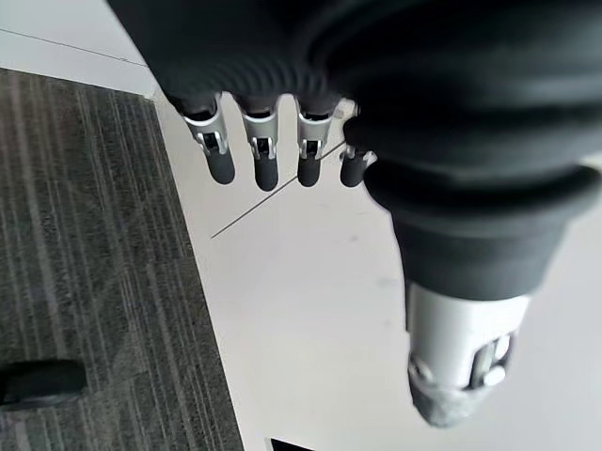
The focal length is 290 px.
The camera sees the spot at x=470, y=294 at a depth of 7 cm.
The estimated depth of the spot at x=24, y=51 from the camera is 55 cm.
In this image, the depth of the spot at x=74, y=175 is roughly 58 cm.
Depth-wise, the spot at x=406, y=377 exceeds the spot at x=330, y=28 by 28 cm.
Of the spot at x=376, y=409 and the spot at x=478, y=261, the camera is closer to the spot at x=478, y=261.
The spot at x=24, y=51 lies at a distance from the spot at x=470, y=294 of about 85 cm.
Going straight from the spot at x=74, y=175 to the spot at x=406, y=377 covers 68 cm.
